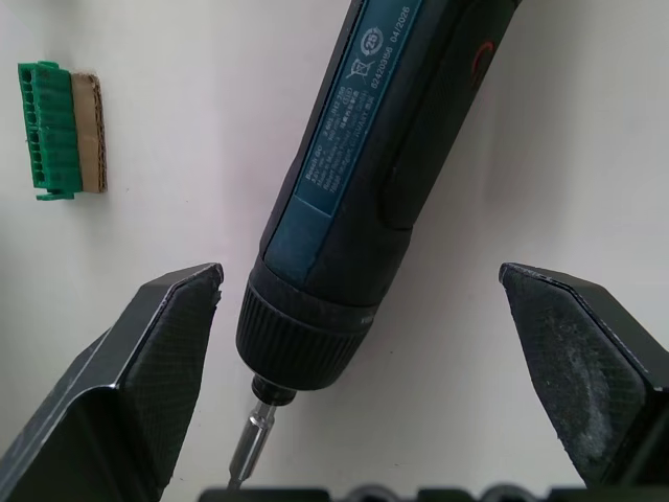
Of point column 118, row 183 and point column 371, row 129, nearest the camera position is point column 371, row 129.
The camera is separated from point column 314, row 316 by 108 mm.
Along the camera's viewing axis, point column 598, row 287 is 77 mm out.
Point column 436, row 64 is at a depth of 86 mm.
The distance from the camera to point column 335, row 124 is 97 mm.
